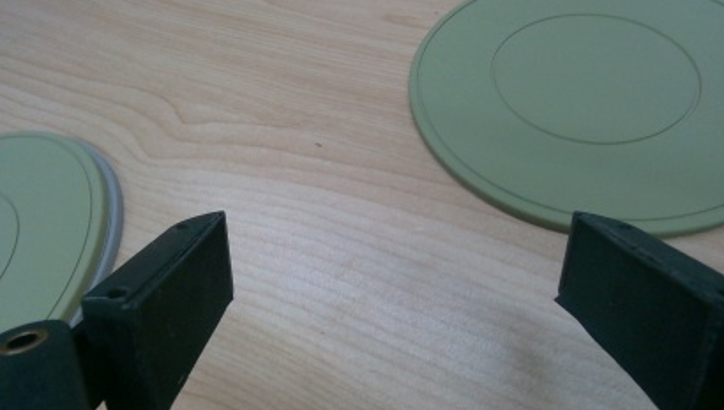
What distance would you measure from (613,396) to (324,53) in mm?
199

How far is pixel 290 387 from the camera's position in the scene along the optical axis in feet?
0.427

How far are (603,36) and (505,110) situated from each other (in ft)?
0.217

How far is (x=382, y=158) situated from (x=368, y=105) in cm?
3.4

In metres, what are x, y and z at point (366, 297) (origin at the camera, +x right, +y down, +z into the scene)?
(0.002, 0.034, 0.141)

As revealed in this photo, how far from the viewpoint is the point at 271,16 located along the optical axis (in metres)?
0.242

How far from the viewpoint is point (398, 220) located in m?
0.155

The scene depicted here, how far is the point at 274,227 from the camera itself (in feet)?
0.533

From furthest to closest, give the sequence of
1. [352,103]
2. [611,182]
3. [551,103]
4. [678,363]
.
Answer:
1. [352,103]
2. [551,103]
3. [611,182]
4. [678,363]

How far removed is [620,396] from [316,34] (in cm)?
21.8

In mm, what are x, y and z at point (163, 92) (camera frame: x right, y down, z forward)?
(-115, -65, 221)

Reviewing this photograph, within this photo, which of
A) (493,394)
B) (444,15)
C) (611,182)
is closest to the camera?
(493,394)

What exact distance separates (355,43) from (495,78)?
0.268 ft

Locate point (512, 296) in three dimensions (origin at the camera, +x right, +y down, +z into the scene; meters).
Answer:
(0.052, 0.032, 0.133)

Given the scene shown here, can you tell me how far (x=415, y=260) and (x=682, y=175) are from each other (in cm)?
10.3

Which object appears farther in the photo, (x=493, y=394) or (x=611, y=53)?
(x=611, y=53)

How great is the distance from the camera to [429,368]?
126 mm

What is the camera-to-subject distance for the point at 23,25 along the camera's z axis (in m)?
0.290

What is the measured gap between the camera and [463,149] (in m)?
0.160

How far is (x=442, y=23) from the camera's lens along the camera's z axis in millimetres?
203

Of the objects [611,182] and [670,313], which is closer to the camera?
[670,313]

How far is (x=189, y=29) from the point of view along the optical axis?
0.250 m

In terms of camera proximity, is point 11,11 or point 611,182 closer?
point 611,182
